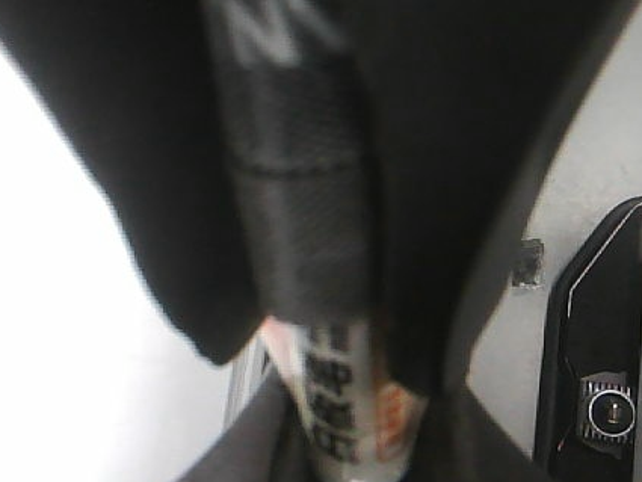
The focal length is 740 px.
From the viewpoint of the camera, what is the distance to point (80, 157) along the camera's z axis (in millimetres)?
66

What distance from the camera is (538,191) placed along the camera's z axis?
0.072 m

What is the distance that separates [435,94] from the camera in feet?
0.185

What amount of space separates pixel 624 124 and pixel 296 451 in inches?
40.73

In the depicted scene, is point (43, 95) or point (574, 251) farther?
point (574, 251)

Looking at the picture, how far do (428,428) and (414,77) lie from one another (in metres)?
0.057

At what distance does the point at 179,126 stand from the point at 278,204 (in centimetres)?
1.1

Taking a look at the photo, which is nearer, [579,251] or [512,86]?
[512,86]

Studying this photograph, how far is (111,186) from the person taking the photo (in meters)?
0.068

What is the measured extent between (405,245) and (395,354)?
0.019 metres

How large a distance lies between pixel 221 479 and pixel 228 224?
0.029 m

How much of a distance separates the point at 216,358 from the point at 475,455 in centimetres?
3.3

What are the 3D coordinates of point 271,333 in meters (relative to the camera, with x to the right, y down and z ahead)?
(-0.006, 0.011, 0.088)

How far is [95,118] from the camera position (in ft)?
0.204

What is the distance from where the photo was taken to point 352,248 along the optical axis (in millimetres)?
70

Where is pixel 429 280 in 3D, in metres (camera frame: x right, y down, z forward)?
(0.011, 0.004, 0.072)

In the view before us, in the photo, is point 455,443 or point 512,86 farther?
point 455,443

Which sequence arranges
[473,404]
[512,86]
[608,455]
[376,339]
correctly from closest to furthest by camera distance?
[512,86], [376,339], [473,404], [608,455]

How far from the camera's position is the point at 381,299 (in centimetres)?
7.6

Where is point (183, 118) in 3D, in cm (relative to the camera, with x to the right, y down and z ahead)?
(-1.1, -1.0, 6.3)

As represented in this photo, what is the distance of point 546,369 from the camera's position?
35.89 inches

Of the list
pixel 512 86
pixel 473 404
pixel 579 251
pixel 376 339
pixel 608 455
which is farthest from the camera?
pixel 579 251

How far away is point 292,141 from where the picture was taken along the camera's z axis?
6.1 cm
